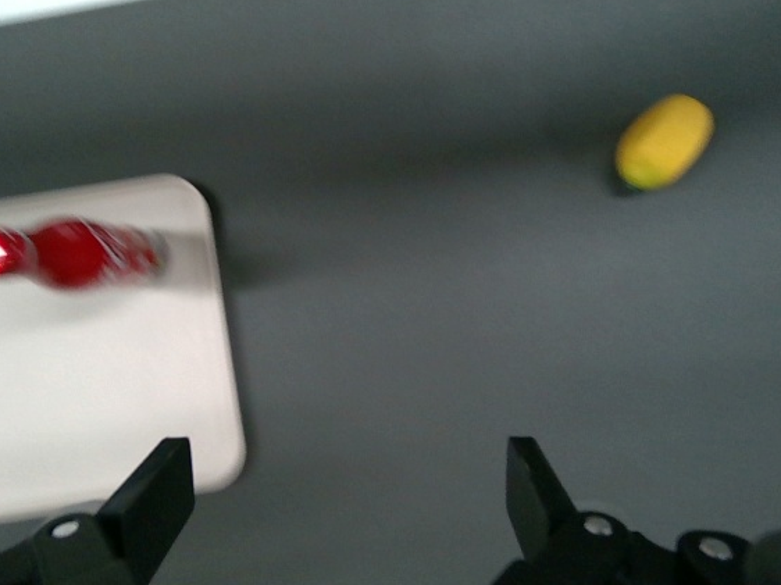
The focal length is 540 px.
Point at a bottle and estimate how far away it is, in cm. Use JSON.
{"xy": [67, 252], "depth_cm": 32.9}
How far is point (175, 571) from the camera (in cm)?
45.9
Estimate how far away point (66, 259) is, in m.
0.33
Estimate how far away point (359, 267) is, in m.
0.46
